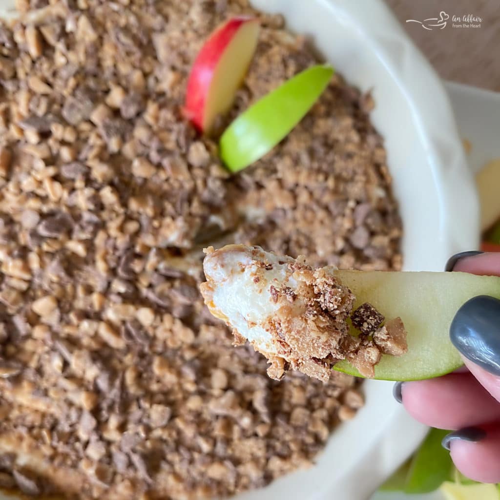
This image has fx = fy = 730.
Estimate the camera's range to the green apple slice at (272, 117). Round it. 0.29 m
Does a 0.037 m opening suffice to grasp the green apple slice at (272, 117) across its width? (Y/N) Y
